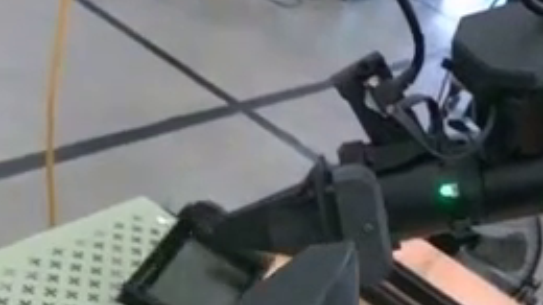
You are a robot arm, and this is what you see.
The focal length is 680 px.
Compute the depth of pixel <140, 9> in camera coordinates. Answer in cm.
roughly 356.9 cm
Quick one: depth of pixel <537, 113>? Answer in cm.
roughly 33.2 cm
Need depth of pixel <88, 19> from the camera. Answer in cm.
roughly 326.2 cm
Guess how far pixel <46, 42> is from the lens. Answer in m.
roughly 2.933 m
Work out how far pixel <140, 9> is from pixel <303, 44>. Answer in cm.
roughly 93.7 cm
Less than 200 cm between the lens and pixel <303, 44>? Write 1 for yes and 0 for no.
0
